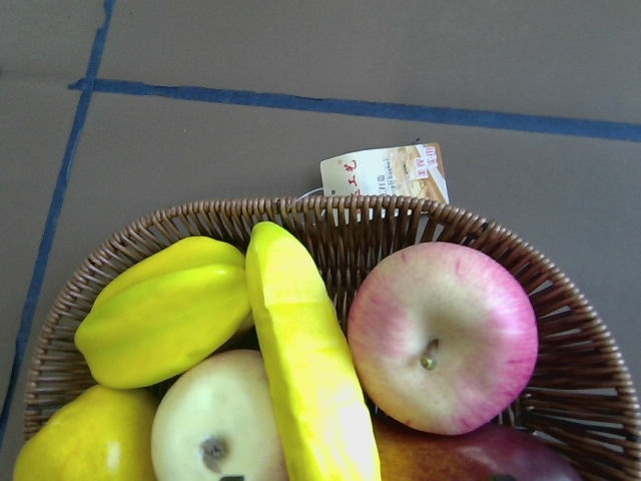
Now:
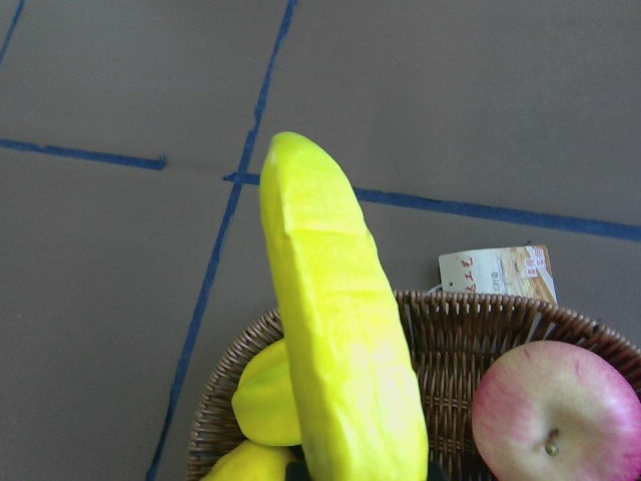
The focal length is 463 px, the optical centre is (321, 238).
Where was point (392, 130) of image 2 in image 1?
[265, 17]
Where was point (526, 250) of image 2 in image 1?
[416, 149]
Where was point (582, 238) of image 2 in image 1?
[476, 133]
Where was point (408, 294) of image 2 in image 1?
[277, 201]
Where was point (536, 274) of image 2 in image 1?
[427, 174]
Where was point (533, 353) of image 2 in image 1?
[409, 255]
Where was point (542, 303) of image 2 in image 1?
[427, 202]
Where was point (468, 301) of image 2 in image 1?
[345, 205]
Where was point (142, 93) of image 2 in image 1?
out of view
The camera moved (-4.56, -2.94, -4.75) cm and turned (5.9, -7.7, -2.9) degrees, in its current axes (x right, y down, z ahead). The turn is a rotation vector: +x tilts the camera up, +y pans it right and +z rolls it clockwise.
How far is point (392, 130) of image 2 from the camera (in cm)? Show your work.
Same point in image 1: (265, 17)
Lens distortion: small
With the camera's turn undone = (265, 17) rotated by (-5.9, 7.7, 2.9) degrees = (338, 73)
Shift in y = 73 − 130 = -57 px
Pixels from centre = 73 − 238 = -165 px
Depth = (focal length × move down − pixels from centre × move ahead) / shift = (463 × (-2.94) − (-165) × (-4.75)) / (-57) = (-1361.22 − 783.75) / (-57) = -2144.97 / (-57) = 37.6 cm
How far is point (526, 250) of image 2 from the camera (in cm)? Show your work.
Same point in image 1: (416, 149)
Lens distortion: small
With the camera's turn undone = (416, 149) rotated by (-5.9, 7.7, 2.9) degrees = (485, 202)
Shift in y = 202 − 250 = -48 px
Pixels from centre = 202 − 238 = -36 px
Depth = (focal length × move down − pixels from centre × move ahead) / shift = (463 × (-2.94) − (-36) × (-4.75)) / (-48) = (-1361.22 − 171) / (-48) = -1532.22 / (-48) = 31.9 cm
